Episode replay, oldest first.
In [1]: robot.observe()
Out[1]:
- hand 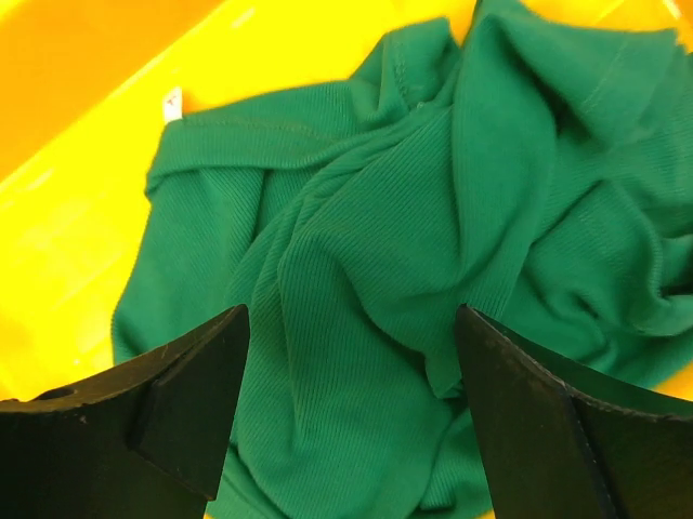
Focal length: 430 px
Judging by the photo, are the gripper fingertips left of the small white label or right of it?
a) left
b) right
b
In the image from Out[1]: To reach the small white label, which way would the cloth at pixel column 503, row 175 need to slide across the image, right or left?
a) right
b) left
b
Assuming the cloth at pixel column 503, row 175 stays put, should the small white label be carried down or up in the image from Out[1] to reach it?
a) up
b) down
b
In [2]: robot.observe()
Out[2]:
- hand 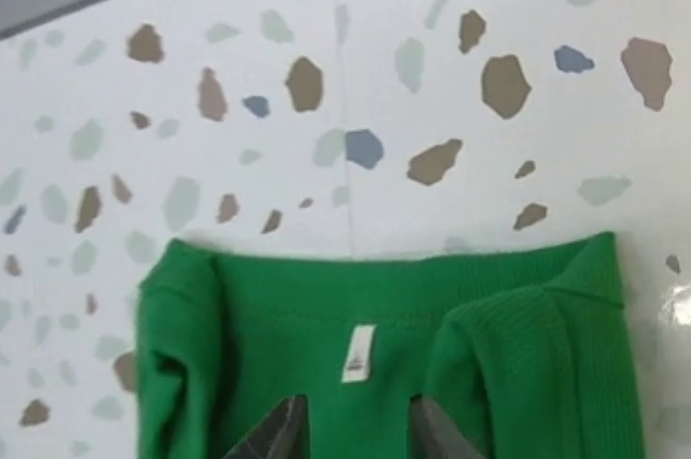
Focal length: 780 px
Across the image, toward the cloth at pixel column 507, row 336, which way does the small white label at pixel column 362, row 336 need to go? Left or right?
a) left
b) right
b
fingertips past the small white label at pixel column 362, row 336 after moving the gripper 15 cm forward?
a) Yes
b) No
a
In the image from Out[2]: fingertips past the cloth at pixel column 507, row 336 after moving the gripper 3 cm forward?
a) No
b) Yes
a
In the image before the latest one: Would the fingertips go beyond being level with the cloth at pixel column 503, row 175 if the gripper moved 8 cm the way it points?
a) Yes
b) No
a
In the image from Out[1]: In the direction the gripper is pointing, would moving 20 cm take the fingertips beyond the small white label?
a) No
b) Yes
b
